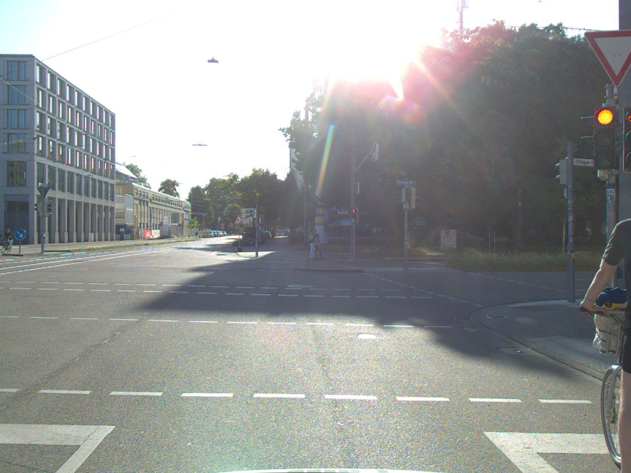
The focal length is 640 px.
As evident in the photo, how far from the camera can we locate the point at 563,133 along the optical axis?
43.2m

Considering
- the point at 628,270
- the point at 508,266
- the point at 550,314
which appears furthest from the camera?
the point at 508,266

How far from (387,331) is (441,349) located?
1.59m

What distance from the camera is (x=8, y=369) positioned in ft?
23.1

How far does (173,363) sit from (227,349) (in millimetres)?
1241

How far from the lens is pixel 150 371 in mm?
7259

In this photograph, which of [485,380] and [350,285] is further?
[350,285]

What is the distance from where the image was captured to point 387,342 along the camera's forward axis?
31.2 feet

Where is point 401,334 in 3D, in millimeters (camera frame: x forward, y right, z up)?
(10410, 1401, -1517)

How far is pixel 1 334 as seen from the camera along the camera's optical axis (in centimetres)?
931

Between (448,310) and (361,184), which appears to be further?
(361,184)

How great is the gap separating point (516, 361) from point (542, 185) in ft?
123

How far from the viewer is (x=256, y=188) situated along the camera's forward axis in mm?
75478

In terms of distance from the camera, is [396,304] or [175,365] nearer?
[175,365]

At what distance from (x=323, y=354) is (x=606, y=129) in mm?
4711

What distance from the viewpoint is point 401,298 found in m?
15.9

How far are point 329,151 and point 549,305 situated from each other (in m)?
37.5

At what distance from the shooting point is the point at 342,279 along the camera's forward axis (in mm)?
21052

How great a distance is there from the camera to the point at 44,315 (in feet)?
37.8

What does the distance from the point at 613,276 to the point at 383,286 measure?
48.8 ft

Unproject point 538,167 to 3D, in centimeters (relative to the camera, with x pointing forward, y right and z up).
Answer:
(4381, 1522, 451)

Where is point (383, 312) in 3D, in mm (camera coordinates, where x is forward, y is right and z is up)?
(13162, 1401, -1500)

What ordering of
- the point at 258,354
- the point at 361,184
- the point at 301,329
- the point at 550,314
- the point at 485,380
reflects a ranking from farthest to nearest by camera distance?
1. the point at 361,184
2. the point at 550,314
3. the point at 301,329
4. the point at 258,354
5. the point at 485,380
